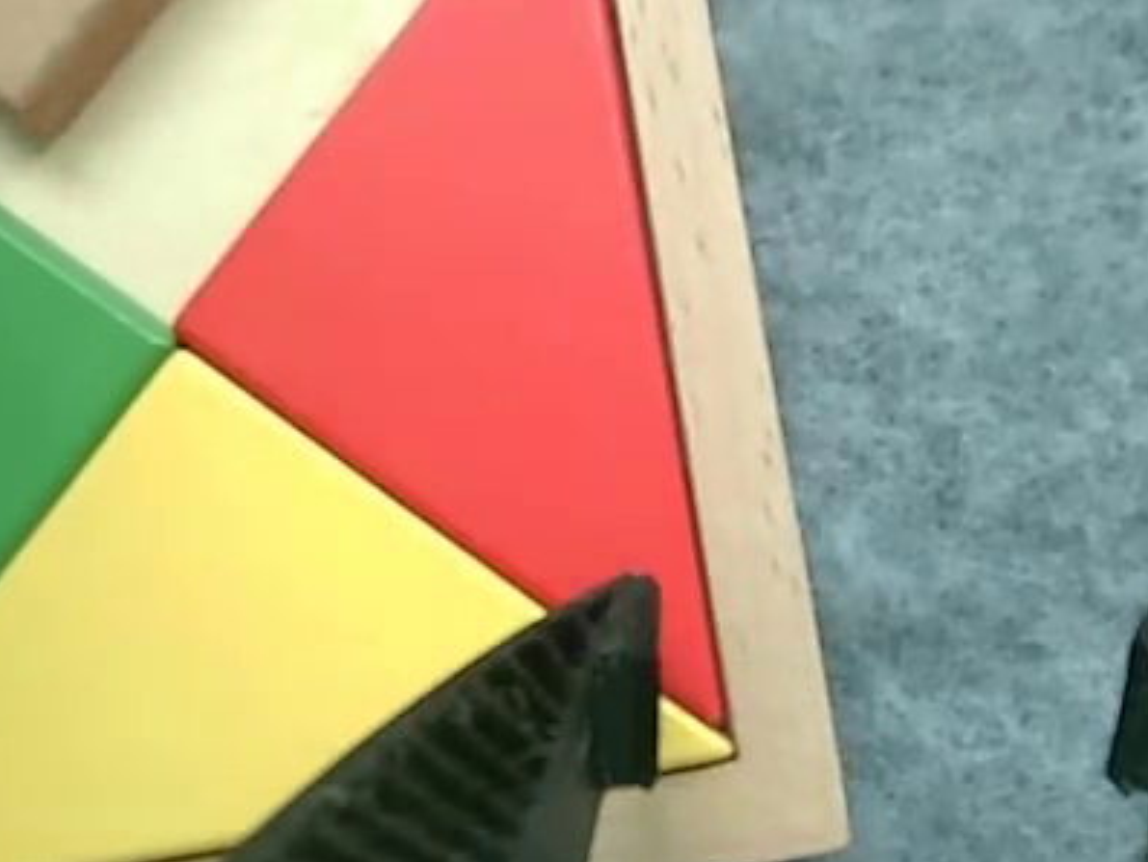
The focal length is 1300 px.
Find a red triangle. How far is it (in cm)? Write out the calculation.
Location: (440, 293)
Opposite edges: (194, 349), (651, 275)
Apparent size = √((651 - 194)² + (349 - 275)²) = 463 px
Real size ≈ 4.7 cm
Distance = focal length · real size / apparent size = 1300 · 4.7 / 463 = 13.2 cm
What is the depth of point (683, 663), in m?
0.13
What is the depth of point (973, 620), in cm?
13.9
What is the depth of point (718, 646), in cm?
13.0
